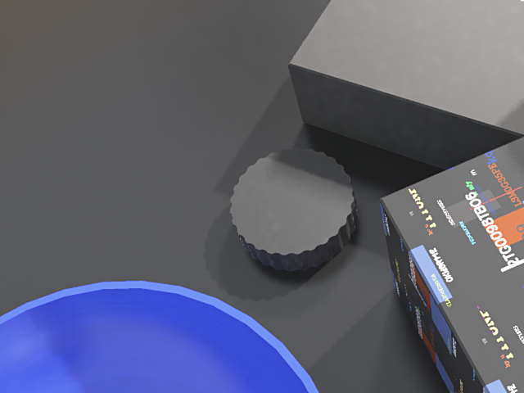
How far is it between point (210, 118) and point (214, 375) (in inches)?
5.55

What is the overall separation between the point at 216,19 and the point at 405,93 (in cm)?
14.4

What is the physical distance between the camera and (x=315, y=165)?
36.9 cm

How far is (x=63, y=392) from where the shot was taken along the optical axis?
33.7 cm

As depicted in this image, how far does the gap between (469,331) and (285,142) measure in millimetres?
163

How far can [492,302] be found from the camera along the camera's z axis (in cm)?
26.2

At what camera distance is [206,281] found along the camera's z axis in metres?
0.367

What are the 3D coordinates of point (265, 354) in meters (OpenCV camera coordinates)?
(0.001, 0.057, 0.303)

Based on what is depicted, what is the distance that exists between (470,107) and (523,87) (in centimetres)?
2.3

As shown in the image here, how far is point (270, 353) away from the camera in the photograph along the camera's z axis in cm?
30.1

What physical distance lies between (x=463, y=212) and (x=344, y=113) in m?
0.108

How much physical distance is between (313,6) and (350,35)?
0.079m

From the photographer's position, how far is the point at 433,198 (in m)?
0.286

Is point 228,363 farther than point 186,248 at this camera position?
No

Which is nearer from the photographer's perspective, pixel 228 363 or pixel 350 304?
pixel 228 363

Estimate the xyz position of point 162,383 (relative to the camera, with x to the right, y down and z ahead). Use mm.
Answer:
(-39, 73, 333)

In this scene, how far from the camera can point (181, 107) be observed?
42.3 cm

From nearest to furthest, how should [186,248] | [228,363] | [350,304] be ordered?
1. [228,363]
2. [350,304]
3. [186,248]

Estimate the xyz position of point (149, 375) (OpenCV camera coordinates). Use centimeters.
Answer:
(-4.4, 7.0, 33.4)

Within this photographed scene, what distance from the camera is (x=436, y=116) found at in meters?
0.342

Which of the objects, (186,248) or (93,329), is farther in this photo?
(186,248)

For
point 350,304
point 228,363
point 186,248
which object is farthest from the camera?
point 186,248

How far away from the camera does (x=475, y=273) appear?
0.269 meters
